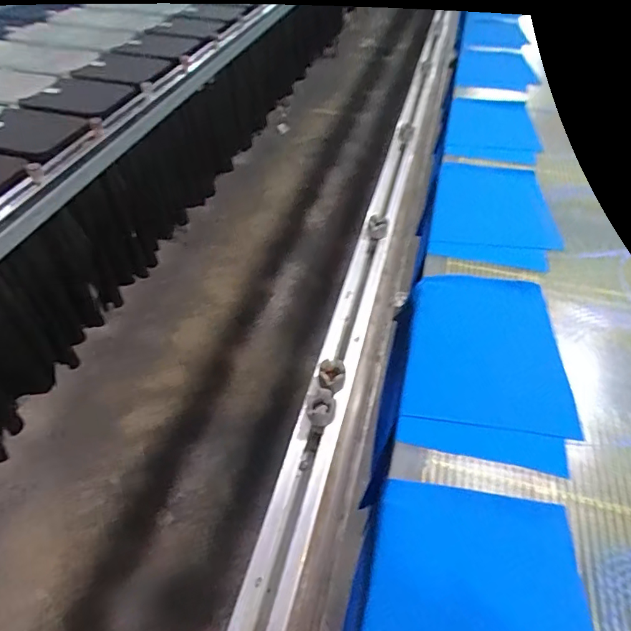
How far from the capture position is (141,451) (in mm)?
1412

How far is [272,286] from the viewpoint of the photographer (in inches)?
71.29

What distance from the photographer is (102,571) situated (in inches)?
46.24

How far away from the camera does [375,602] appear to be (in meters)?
0.500

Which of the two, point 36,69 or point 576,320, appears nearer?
point 576,320

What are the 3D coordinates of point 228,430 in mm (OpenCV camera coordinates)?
(-262, 346, 1458)

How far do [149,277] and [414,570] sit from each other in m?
1.404

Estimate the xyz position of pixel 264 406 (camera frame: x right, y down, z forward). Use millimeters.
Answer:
(-158, 282, 1507)

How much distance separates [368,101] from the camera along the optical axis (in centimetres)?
264.5

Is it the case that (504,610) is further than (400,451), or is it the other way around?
(400,451)

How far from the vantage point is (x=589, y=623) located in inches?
18.80

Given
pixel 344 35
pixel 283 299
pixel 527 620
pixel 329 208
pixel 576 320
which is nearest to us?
pixel 527 620

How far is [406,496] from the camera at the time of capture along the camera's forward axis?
559mm

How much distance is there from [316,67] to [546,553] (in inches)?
92.52

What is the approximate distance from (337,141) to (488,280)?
5.366ft

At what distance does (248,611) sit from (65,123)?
1.373 metres

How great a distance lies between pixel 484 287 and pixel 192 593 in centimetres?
94.3

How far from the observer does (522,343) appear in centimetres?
71.2

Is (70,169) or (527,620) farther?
(70,169)

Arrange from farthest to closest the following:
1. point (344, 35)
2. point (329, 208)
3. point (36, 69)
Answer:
point (344, 35)
point (329, 208)
point (36, 69)

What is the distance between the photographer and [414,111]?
45.29 inches

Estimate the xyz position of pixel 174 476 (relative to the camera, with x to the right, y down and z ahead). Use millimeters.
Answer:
(-398, 453, 1365)

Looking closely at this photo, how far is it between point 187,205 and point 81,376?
2.371 ft
